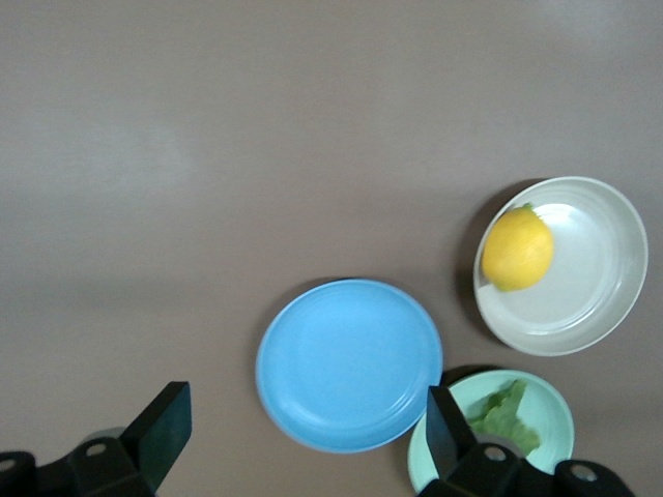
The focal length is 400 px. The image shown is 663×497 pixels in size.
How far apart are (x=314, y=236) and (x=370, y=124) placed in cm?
12.8

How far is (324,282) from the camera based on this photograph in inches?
17.08

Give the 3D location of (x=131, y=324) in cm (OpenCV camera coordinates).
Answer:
(-21.6, 7.6, 42.3)

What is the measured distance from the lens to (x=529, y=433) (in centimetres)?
47.3

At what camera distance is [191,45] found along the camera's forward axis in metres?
0.380

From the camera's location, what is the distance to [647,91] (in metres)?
0.427

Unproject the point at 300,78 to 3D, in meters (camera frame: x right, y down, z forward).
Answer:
(-0.033, -0.173, 0.395)

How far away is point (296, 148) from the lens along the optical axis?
406 mm

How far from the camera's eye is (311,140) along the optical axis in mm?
406

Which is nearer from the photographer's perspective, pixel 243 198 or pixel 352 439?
pixel 243 198

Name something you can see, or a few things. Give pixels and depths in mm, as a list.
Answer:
- lettuce [502, 415]: 456 mm
- mint plate [553, 399]: 457 mm
- beige plate [596, 305]: 452 mm
- lemon [517, 249]: 382 mm

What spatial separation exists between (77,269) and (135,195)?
99mm

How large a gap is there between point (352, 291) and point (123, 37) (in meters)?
0.330

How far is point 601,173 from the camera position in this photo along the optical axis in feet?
1.441

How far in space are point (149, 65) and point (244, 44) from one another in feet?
0.306

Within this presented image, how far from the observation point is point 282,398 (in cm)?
43.7

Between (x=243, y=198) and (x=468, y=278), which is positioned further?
(x=468, y=278)
